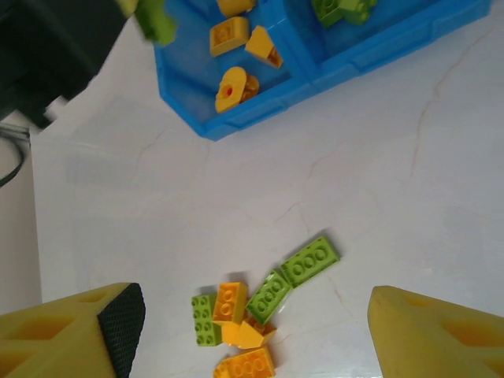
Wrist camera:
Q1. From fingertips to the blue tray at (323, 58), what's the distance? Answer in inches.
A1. Approx. 12in.

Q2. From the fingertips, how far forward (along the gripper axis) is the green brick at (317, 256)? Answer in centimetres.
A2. Approx. 20cm.

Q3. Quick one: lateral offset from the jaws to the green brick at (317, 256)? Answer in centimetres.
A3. Right 7cm.

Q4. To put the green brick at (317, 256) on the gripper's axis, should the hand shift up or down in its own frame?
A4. Down.

